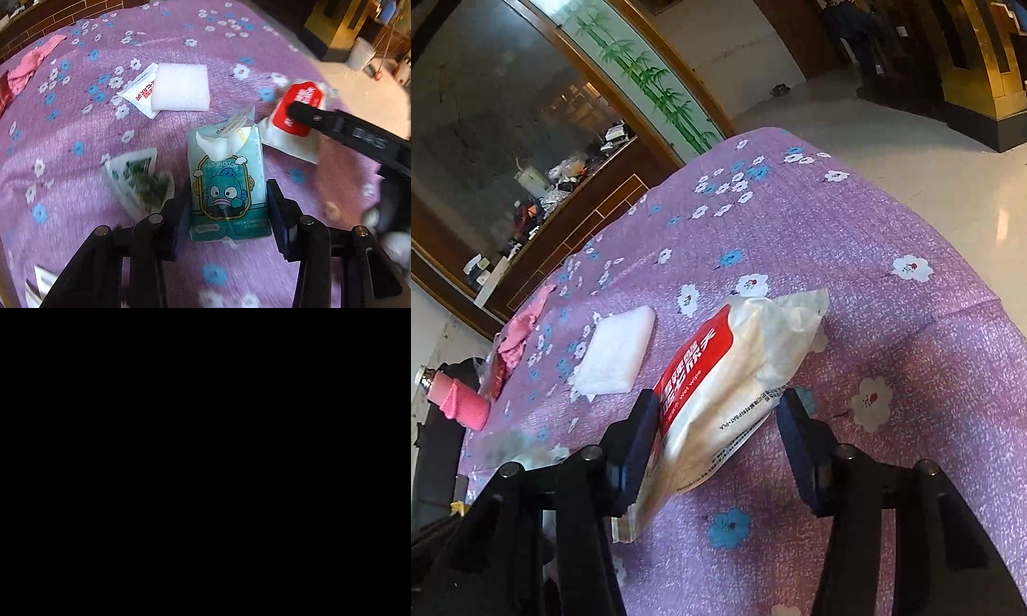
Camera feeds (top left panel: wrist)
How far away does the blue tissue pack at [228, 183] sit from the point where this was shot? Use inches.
Approximately 4.1 inches.
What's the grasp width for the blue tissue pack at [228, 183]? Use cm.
Approximately 4.4 centimeters.
